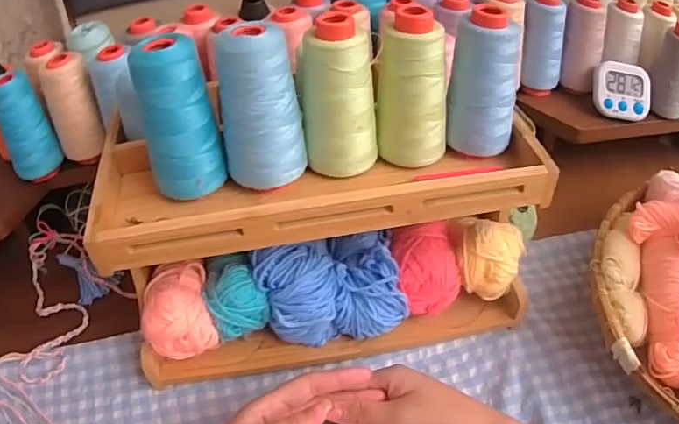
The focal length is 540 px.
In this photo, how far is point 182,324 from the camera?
1.255ft

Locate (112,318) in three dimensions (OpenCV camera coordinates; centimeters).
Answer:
(-21.1, 10.0, 46.5)

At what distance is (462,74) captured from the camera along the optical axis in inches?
14.11

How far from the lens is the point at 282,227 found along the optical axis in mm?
336

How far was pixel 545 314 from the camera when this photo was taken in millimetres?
459

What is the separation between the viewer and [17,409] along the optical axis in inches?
15.20

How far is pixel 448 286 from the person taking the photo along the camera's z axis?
41.6 centimetres

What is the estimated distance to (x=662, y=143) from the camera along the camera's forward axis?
0.651 m

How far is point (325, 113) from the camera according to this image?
350mm

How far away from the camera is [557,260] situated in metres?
0.504

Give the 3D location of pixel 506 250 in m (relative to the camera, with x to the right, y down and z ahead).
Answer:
(0.134, 0.029, 0.416)

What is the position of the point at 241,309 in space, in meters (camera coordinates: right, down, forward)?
(-0.074, 0.074, 0.400)
